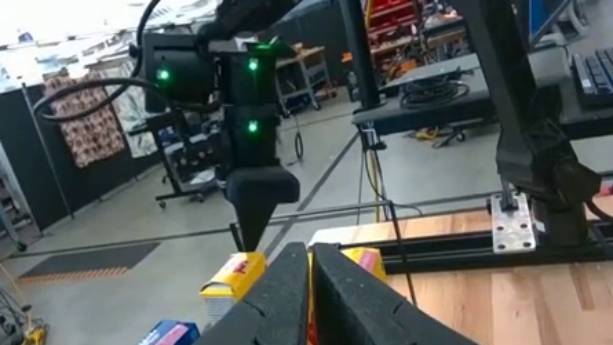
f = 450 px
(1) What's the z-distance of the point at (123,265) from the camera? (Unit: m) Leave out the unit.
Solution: 3.375
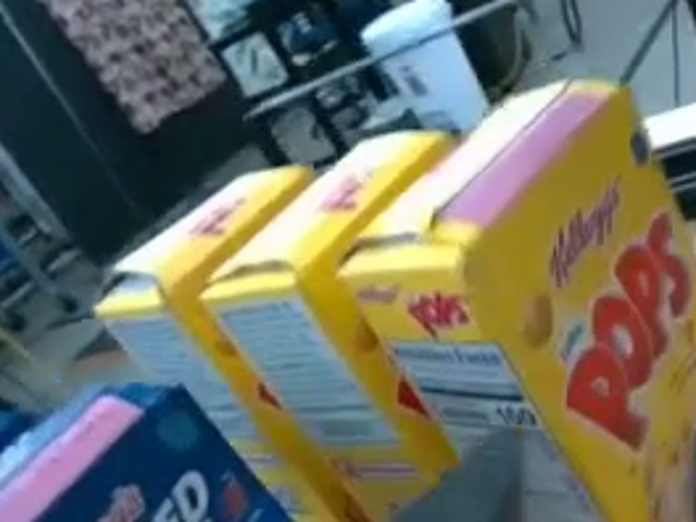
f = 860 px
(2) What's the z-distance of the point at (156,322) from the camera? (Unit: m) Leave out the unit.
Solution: 0.261
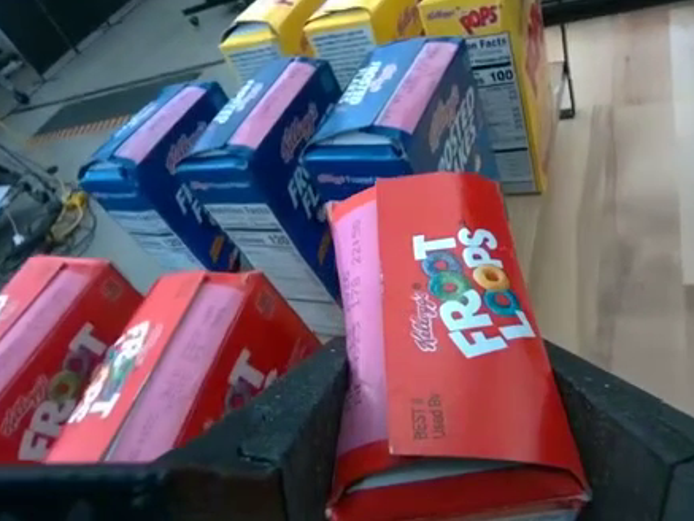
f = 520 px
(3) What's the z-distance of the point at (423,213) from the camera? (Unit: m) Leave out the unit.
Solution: 0.102
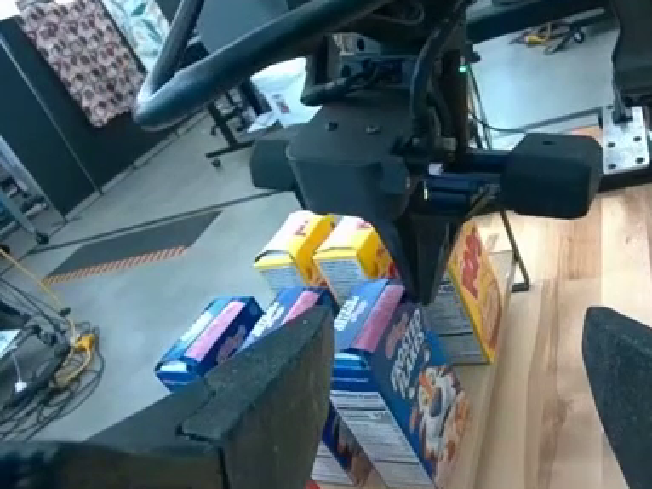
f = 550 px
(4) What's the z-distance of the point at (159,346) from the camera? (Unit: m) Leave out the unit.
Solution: 2.653
